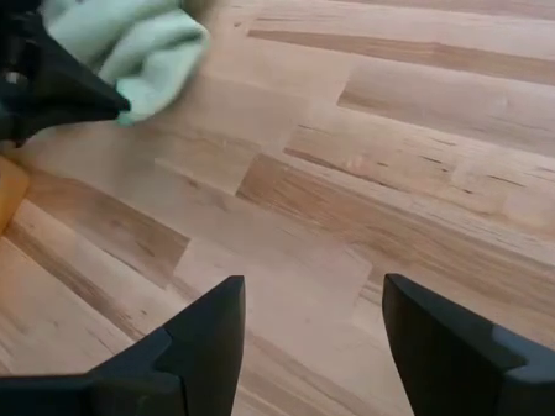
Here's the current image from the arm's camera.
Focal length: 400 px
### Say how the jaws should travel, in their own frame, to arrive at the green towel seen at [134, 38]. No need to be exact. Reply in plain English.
Roughly 13 cm left, 8 cm up and 27 cm forward.

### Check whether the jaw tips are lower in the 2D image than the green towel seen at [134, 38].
Yes.

